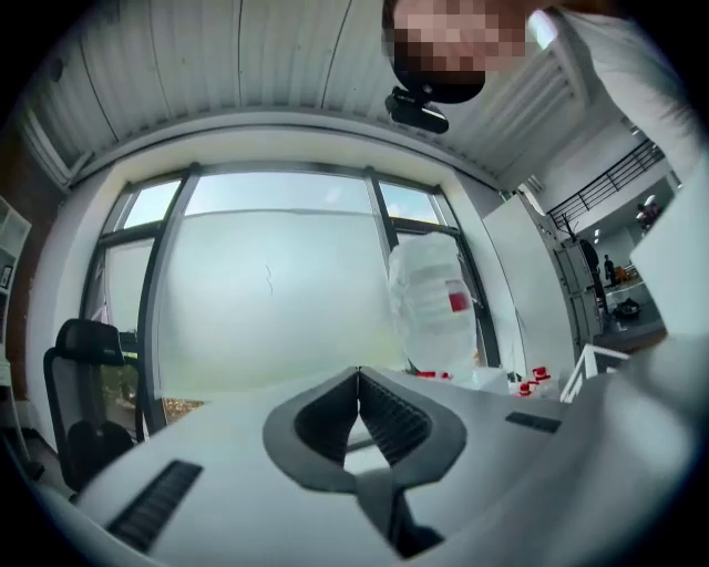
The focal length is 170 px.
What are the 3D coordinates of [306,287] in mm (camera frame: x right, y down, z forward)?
(-302, 19, 1032)

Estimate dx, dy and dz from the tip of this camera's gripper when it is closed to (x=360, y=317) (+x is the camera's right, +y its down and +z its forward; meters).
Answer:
(0.035, 0.160, 0.953)

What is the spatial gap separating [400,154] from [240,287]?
1.752 meters

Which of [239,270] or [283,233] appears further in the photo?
[283,233]

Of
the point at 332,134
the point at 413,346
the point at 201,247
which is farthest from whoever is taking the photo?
the point at 332,134

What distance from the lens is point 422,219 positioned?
1565 mm

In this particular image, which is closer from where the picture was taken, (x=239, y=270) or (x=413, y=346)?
(x=413, y=346)

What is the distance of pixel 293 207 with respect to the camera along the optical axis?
1184mm

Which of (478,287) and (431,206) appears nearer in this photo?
(478,287)

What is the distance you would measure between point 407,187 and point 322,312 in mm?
1554

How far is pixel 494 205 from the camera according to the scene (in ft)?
5.021

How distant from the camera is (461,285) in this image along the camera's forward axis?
49.7 cm

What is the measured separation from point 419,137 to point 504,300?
5.611 ft

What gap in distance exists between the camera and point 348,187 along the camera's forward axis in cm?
139.2

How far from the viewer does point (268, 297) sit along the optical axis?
0.953 m

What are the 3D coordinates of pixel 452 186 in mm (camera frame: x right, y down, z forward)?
(1073, -1068, 1507)

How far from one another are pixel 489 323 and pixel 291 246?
1.721 metres

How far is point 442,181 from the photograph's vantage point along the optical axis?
1617 mm

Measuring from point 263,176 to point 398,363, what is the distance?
6.044ft

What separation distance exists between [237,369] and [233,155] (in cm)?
175.6

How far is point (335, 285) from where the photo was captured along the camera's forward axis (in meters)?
1.085

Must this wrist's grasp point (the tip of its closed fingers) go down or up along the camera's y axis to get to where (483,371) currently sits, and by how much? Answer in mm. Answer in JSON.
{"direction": "down", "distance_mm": 248}

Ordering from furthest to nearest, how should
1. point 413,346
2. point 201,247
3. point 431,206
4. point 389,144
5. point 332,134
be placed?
1. point 431,206
2. point 389,144
3. point 332,134
4. point 201,247
5. point 413,346

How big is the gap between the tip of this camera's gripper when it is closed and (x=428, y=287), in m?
0.440

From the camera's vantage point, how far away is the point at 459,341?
449 mm

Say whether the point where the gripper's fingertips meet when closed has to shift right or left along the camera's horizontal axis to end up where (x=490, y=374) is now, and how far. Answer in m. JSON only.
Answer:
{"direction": "right", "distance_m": 0.450}

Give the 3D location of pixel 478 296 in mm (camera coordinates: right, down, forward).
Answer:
(1121, 108, 1302)
